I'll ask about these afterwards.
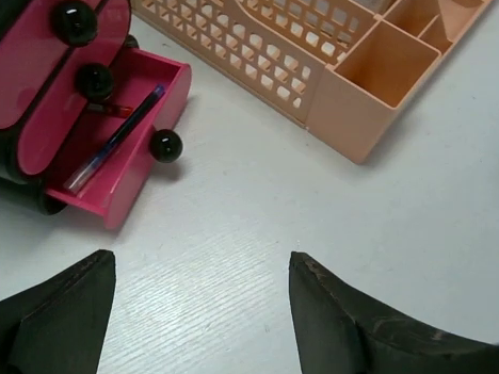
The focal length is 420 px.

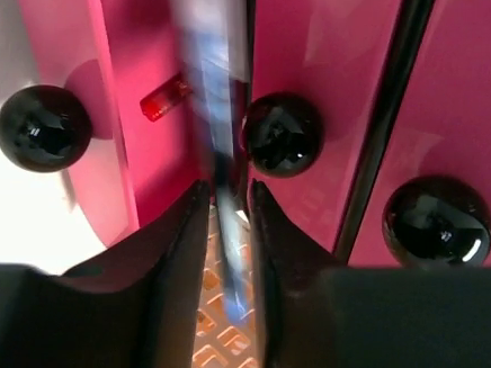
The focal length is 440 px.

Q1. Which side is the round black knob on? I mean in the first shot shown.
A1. left

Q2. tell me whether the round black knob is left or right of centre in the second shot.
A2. left

